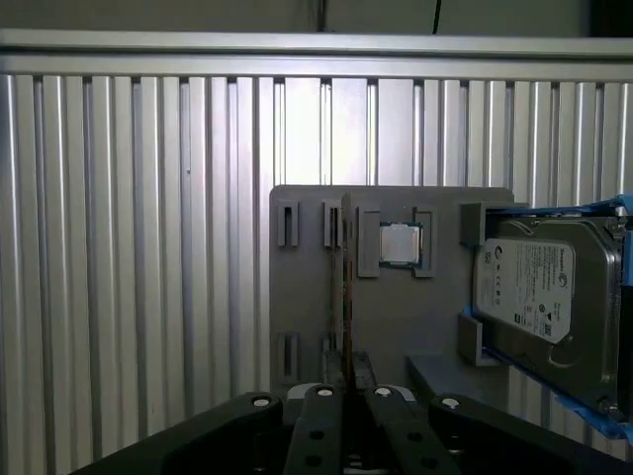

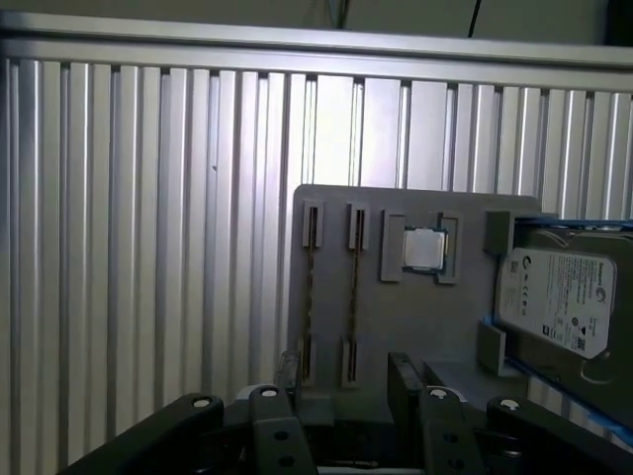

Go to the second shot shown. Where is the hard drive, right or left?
right
